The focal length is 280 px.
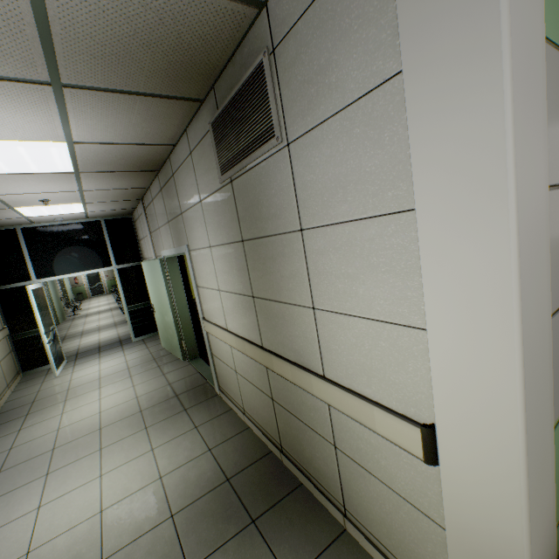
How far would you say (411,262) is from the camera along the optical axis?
3.71 feet

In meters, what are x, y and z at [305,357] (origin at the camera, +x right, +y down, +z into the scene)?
(0.18, 0.55, 1.95)

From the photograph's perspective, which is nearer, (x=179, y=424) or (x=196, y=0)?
(x=196, y=0)

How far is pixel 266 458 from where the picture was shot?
2725 mm

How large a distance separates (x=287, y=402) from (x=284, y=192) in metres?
1.67

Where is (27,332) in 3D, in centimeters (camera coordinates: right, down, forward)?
(-568, 119, 630)

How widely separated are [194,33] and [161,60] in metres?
0.31

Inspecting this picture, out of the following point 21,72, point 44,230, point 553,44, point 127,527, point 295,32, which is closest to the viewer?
point 553,44

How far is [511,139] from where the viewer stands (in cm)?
77

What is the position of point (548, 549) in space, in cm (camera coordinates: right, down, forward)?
(106, 106, 110)

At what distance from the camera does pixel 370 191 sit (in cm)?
121

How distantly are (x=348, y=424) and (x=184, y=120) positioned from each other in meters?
2.85

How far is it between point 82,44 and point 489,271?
2229 mm

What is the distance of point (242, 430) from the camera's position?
321 centimetres

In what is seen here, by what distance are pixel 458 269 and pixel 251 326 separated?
1923 mm

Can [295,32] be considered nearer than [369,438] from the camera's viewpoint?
Yes

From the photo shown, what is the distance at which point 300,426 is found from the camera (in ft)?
7.38

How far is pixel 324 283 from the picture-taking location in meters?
1.60

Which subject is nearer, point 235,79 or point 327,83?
point 327,83

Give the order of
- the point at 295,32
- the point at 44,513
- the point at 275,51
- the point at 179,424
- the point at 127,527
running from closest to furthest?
the point at 295,32, the point at 275,51, the point at 127,527, the point at 44,513, the point at 179,424

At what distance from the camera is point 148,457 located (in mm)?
3031

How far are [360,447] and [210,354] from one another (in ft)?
8.93

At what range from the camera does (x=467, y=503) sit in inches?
44.6
